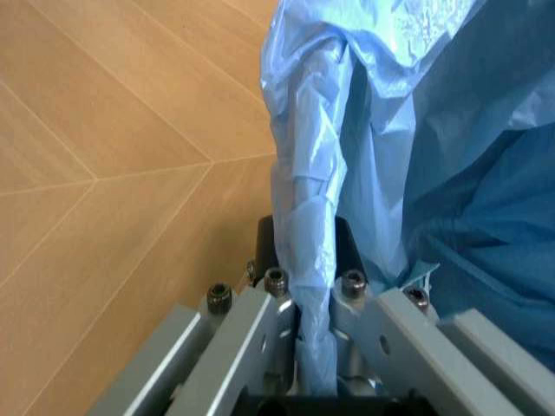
the surface at 199,250 distance from viewpoint (centimetres) = 45
straight-line distance the surface at 41,275 to the surface at 166,60 (centimetres) = 37
relative depth the surface at 30,76 wrt the surface at 85,276 (centimetres) = 13
extra depth of the surface at 166,60 over the surface at 62,301 (centimetres) = 17
the surface at 41,275 distance from lens (centimetres) = 42
the surface at 88,330 depth (from camera) (centimetres) = 40
direct distance the surface at 62,301–the surface at 199,250 (centimetres) = 21
